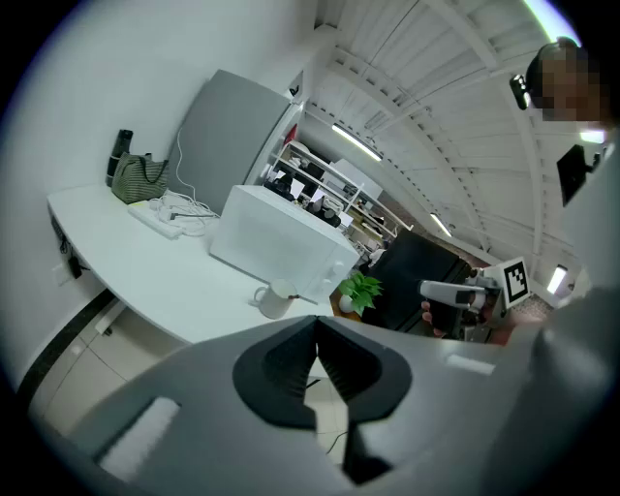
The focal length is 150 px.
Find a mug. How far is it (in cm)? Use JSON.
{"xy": [274, 302], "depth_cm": 36.1}
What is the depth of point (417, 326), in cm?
43.7
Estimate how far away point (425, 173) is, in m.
2.533
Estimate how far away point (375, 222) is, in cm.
363.3
